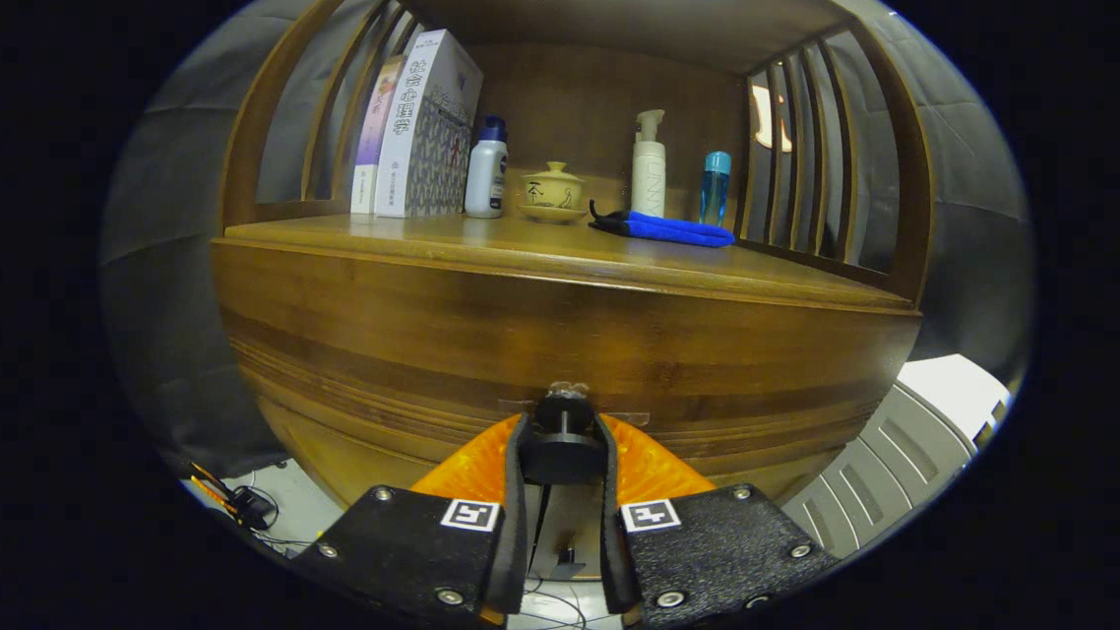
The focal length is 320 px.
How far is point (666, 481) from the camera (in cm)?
8.1
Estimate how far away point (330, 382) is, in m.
0.15
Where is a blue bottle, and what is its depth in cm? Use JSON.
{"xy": [716, 160], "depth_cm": 35.1}
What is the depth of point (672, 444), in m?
0.15
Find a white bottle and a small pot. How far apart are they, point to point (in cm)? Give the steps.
White bottle: at (647, 151), depth ~ 36.9 cm
Small pot: at (555, 188), depth ~ 34.4 cm
Difference in the image plane ~ 13.8 cm
Depth difference = 36.9 - 34.4 = 2.5 cm
Distance = sqrt(difference in the image plane**2 + depth difference**2) = sqrt(13.8**2 + 2.5**2) = 14.0 cm
